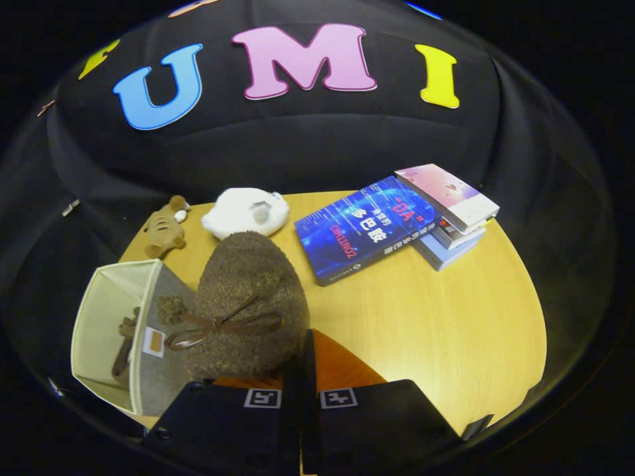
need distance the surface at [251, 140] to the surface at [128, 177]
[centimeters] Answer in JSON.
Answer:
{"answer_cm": 54.4}
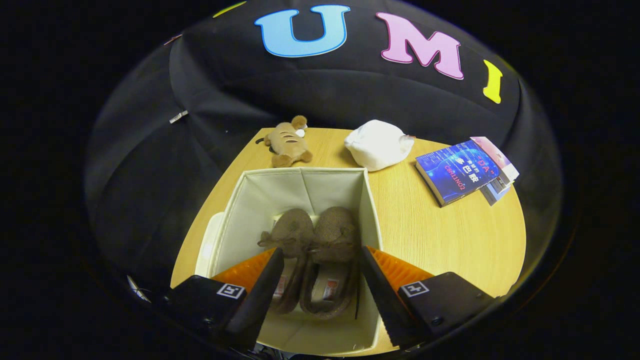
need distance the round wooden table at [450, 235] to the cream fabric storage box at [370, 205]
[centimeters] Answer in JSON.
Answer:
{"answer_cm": 28.7}
